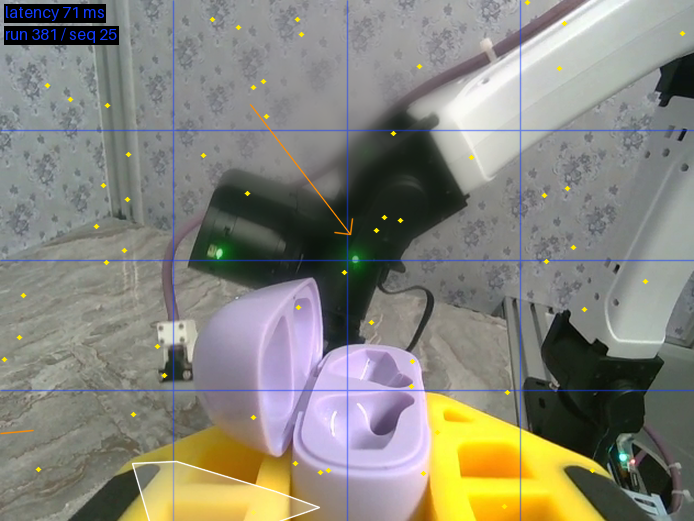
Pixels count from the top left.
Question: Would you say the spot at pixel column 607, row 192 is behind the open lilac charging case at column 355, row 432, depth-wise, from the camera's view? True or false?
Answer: True.

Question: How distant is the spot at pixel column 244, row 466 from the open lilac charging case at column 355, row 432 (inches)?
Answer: Approximately 0.7 inches.

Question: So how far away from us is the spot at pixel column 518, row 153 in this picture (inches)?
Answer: Approximately 10.3 inches.

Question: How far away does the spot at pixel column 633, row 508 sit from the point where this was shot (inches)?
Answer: Approximately 2.1 inches.

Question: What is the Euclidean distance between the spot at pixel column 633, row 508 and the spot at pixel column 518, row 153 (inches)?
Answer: Approximately 9.4 inches.

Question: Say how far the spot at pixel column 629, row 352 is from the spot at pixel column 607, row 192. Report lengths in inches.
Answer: Approximately 14.2 inches.

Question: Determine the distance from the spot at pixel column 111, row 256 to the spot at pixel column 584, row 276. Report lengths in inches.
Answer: Approximately 29.2 inches.

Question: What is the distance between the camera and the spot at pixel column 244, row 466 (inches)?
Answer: Approximately 2.7 inches.

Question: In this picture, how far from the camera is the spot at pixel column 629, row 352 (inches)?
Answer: Approximately 13.6 inches.

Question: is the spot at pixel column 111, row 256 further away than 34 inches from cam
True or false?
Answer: False.

